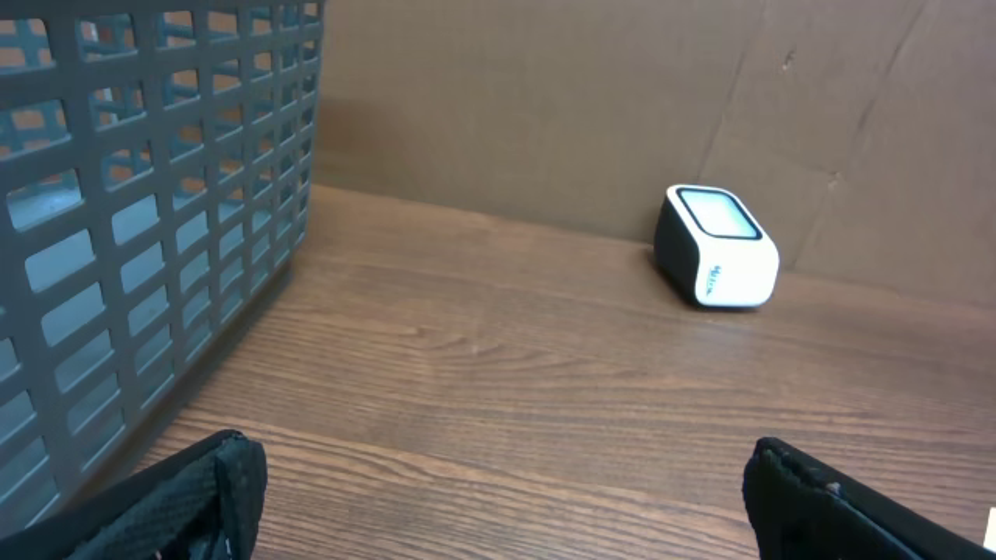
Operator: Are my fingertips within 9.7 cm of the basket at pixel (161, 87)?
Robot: no
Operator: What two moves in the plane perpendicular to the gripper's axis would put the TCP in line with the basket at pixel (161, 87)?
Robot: 13.7 cm to the left / 5.4 cm up
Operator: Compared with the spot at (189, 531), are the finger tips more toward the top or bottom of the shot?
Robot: top
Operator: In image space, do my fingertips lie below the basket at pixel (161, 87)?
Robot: yes
